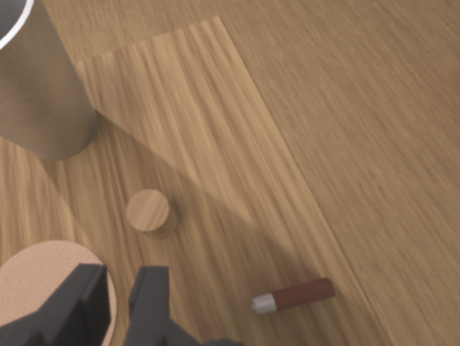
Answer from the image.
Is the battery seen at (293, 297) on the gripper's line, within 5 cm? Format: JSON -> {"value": false}
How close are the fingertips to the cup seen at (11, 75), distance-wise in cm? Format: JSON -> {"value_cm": 11.4}
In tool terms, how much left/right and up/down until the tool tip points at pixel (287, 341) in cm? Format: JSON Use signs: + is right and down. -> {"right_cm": 6.9, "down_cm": 7.5}
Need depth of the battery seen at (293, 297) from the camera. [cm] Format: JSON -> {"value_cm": 15.6}
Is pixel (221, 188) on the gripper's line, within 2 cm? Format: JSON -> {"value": false}
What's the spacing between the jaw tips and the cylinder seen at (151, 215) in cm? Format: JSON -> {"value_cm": 7.8}
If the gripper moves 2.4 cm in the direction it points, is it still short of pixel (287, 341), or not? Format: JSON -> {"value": true}
